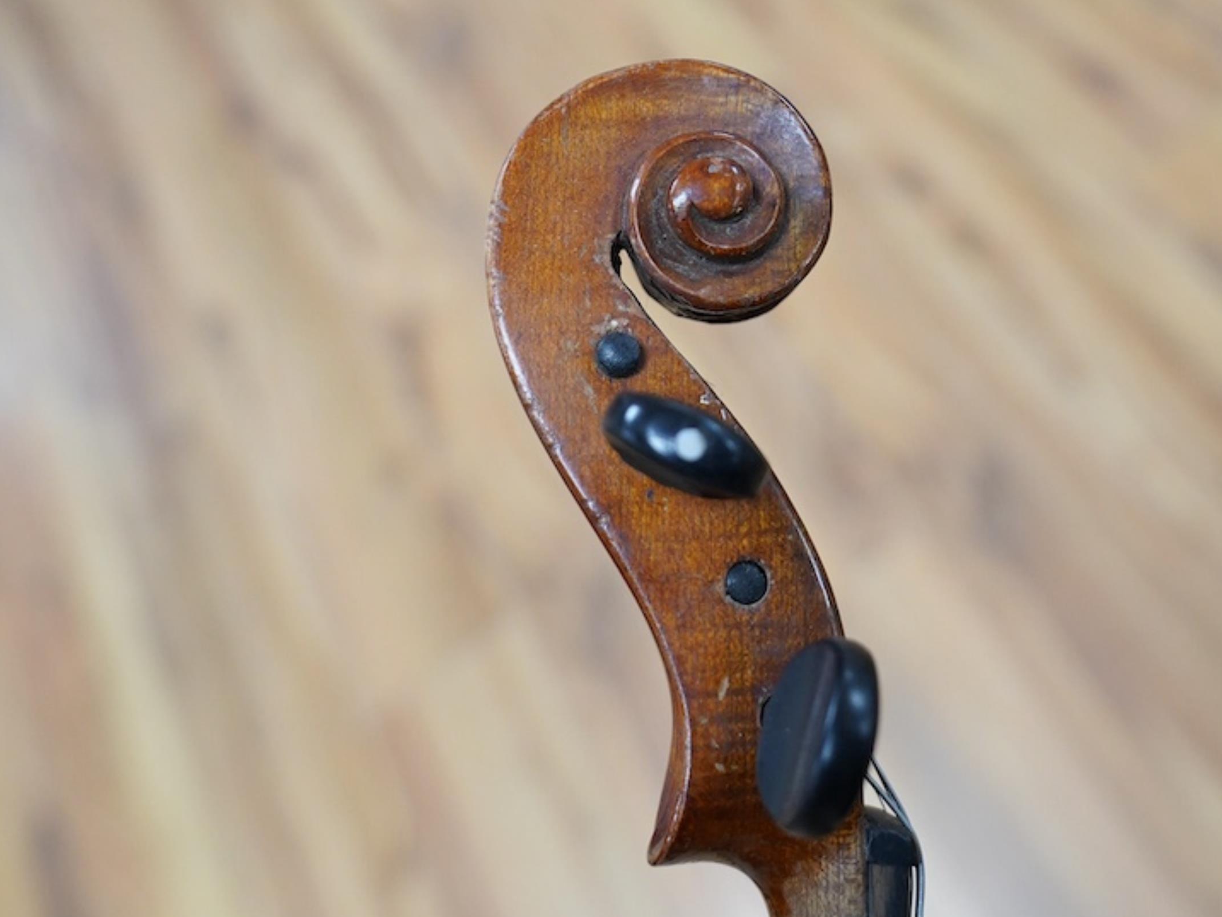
Input: What is the distance between the camera and the black ebony tuning peg at column 817, row 736 in centimetres? Format: JSON
Output: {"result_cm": 31.9}
